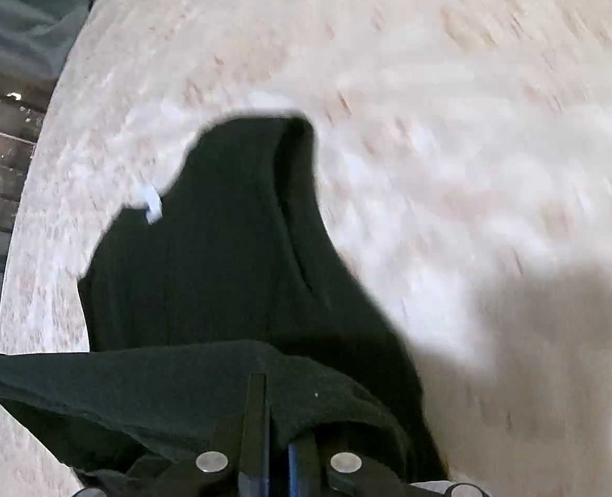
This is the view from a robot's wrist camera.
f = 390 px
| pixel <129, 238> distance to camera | 409 mm. |
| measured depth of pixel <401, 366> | 205 mm. |
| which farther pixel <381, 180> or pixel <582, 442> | Pixel <381, 180>. |
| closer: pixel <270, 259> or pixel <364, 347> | Pixel <364, 347>. |
